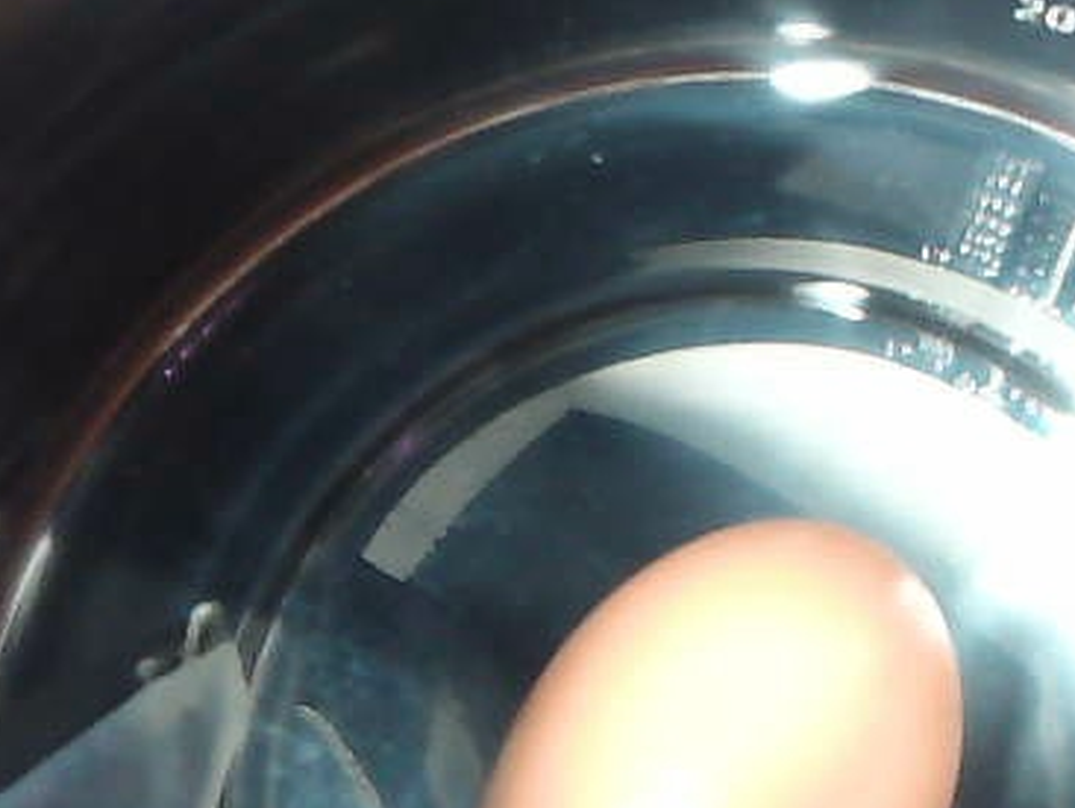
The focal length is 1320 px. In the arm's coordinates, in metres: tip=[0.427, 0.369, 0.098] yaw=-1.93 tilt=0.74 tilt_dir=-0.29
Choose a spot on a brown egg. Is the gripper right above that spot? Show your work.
Brown egg: at (726, 791)
Going straight down, the gripper lands at: (703, 645)
Error right in the picture ~ 0.002 m
Error up in the picture ~ -0.015 m
Picture right, in the arm's axes = (cos(yaw), sin(yaw)) = (cos(-1.93), sin(-1.93)) = (-0.352, -0.936)
Picture up, in the arm's axes = (-sin(yaw), cos(yaw)) = (0.936, -0.352)
Move = error right * picture right + error up * picture up = 0.002 * (-0.352, -0.936) + (-0.015) * (0.936, -0.352) = (-0.015, 0.003) m
Goal = tip + move = (0.427, 0.369) + (-0.015, 0.003) = (0.412, 0.372) m
Length of the move = sqrt((-0.015)**2 + 0.003**2) = 0.015 m
Lined up (within 0.02 m)? 0.015 < 0.02, so yes
